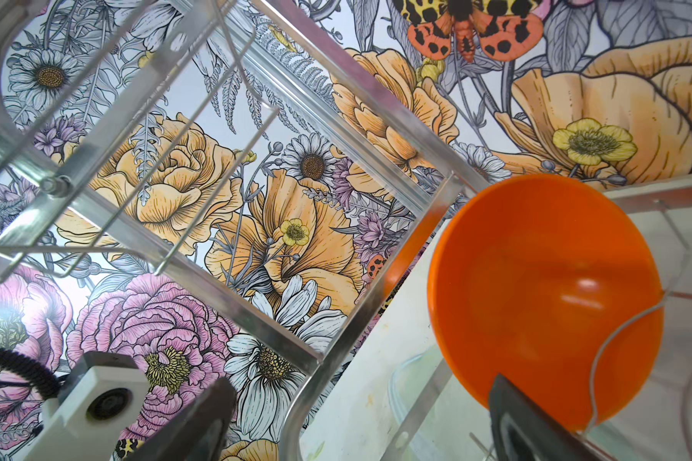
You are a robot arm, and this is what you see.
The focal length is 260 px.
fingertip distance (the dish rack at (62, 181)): 185 mm
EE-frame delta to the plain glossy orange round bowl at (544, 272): 103 mm right / 11 mm up / 57 mm forward
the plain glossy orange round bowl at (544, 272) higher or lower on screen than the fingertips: higher
